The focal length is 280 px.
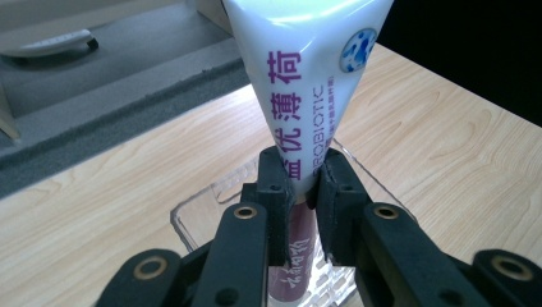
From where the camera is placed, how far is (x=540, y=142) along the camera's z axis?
33.6 cm

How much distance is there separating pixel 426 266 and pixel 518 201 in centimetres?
32.4

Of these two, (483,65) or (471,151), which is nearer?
(471,151)

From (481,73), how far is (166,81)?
1352 millimetres

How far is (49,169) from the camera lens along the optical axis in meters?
1.043

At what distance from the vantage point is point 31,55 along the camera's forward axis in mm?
1374

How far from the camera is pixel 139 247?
9.80 inches

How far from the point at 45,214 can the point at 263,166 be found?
286mm

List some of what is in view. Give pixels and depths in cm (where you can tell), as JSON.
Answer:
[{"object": "clear box", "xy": [205, 211]}, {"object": "tube", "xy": [307, 96], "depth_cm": 6.9}]

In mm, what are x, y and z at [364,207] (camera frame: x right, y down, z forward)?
(25, 14, 74)

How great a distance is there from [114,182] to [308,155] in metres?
0.275

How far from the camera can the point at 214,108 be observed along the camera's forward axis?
14.40 inches

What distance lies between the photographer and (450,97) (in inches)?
15.25

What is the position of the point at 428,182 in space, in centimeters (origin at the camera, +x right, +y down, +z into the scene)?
(17.0, 3.1, 29.8)

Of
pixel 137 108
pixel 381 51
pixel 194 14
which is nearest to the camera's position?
pixel 381 51

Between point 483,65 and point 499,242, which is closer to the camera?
point 499,242

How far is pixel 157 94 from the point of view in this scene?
1321mm

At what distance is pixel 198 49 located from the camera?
5.141ft
